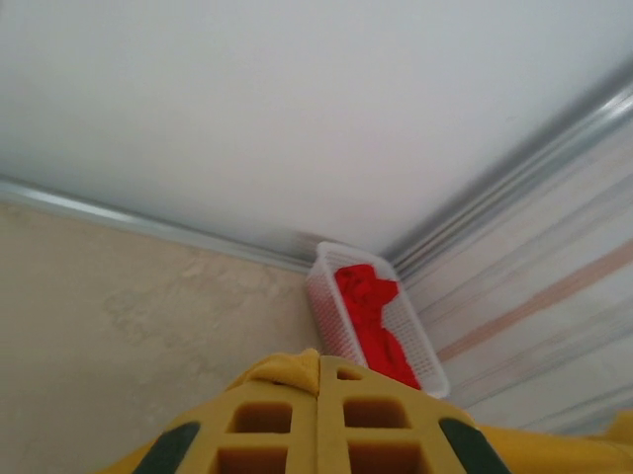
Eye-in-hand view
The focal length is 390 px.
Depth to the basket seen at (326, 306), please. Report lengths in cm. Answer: Roughly 77.1 cm
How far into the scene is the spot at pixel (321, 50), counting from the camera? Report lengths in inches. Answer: Roughly 23.0 in
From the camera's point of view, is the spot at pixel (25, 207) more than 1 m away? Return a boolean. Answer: False
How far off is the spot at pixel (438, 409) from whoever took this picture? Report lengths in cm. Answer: Roughly 6.7 cm
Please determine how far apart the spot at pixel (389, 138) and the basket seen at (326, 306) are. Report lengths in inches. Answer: Roughly 14.0 in
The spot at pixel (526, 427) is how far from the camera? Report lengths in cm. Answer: Roughly 75.4 cm
